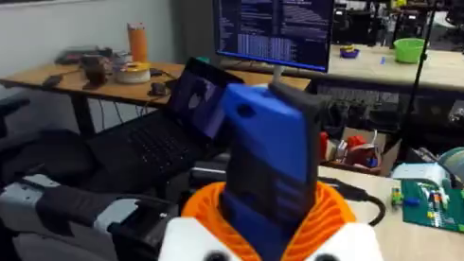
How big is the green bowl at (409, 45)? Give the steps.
Physical size ≈ 18.6 cm
Edges: (395, 50), (421, 50)
Apparent size = 421 - 395 = 26 px
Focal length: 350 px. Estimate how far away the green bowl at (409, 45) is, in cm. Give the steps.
Depth = focal length * physical size / apparent size = 350 * 18.6 / 26 = 250.4 cm
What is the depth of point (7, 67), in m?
2.009
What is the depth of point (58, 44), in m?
2.314
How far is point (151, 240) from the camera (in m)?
0.372
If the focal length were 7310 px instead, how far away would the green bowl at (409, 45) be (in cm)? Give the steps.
Depth = focal length * physical size / apparent size = 7310 * 18.6 / 26 = 5229.5 cm
